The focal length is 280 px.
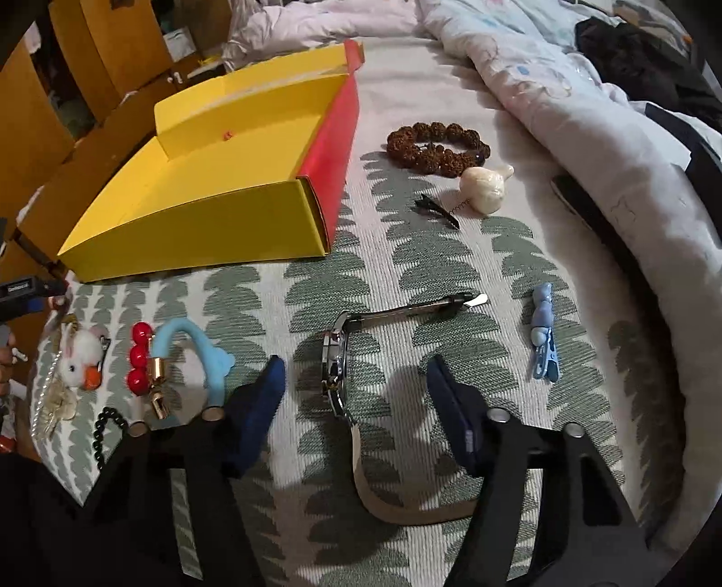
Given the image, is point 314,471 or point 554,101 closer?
point 314,471

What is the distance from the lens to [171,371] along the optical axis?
0.505ft

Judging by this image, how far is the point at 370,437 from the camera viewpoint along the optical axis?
0.384 feet

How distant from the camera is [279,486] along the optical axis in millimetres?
111

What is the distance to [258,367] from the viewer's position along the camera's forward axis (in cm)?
14.5

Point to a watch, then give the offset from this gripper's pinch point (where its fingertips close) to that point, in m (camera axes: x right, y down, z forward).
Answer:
(336, 365), offset (-0.010, -0.004, -0.013)

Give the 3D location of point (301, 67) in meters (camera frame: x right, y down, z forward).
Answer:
(-0.112, -0.451, 0.427)

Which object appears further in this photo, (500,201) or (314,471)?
(500,201)

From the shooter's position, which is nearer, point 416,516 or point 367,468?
point 416,516

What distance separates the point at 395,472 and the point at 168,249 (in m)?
0.194

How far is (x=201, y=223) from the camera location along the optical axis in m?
0.142

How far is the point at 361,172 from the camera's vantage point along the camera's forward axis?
0.210 m

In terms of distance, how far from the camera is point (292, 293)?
157 mm

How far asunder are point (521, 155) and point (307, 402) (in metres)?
0.285

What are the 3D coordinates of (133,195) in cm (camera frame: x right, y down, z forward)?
(-32.1, -13.6, 29.0)

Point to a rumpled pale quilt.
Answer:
[564,90]

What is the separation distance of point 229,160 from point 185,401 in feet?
0.838

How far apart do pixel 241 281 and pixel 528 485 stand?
0.650 ft

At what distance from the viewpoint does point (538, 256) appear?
0.158m
